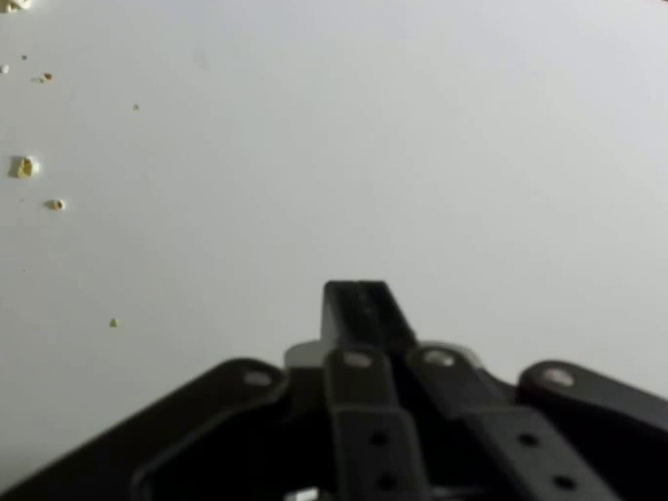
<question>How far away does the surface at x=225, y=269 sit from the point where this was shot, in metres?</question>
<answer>0.396m</answer>
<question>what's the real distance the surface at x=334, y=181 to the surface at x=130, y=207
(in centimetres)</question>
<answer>11.4cm</answer>
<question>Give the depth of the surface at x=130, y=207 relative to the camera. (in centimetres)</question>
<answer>38.2cm</answer>
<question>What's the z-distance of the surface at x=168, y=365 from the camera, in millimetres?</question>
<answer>400mm</answer>
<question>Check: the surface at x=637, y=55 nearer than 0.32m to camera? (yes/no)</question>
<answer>no</answer>
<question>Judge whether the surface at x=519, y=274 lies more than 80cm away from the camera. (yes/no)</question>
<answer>no</answer>
